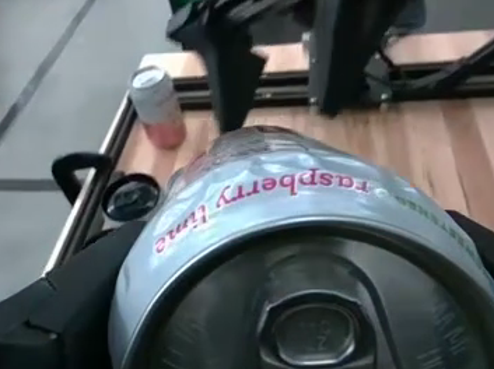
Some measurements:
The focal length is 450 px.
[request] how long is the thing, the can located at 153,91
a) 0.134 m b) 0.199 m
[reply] a
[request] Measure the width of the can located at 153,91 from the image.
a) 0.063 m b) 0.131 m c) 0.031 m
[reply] a
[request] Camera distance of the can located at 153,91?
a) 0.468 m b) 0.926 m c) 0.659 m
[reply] c
